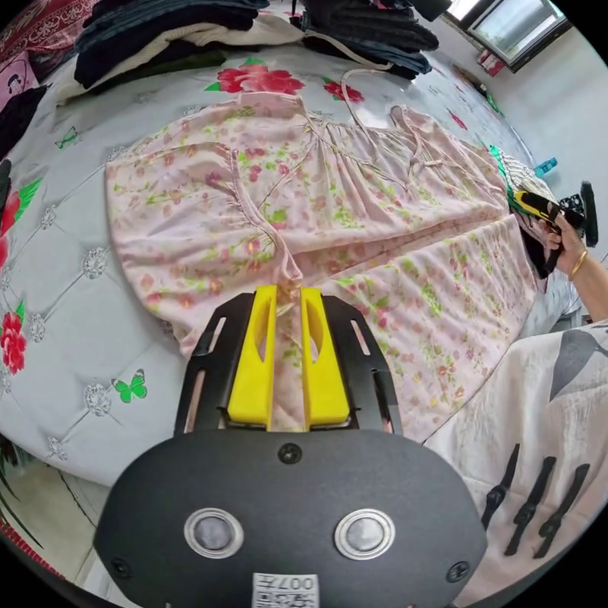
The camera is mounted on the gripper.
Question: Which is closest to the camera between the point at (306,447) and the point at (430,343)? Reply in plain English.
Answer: Checking the point at (306,447) against the point at (430,343), the one with less depth is the point at (306,447).

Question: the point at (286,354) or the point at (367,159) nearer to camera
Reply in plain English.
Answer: Of the point at (286,354) and the point at (367,159), the shallower in depth is the point at (286,354).

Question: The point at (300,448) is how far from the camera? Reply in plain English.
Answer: The distance between the camera and the point at (300,448) comes out to 5.1 cm.

